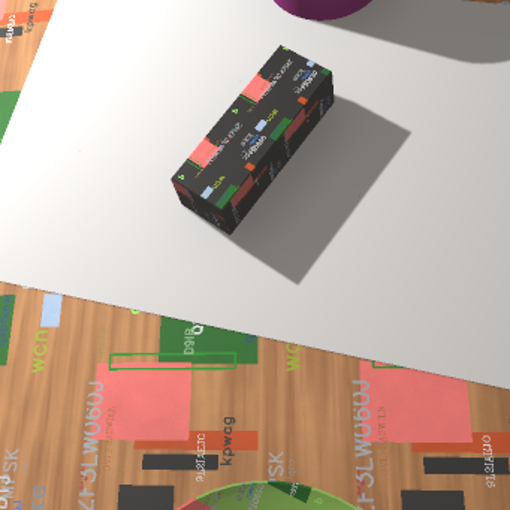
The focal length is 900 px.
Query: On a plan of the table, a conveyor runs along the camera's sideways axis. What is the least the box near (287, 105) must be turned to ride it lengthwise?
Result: Approx. 54 degrees
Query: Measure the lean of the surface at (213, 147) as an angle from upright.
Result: Approx. 90 degrees
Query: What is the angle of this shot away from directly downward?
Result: Approx. 23 degrees
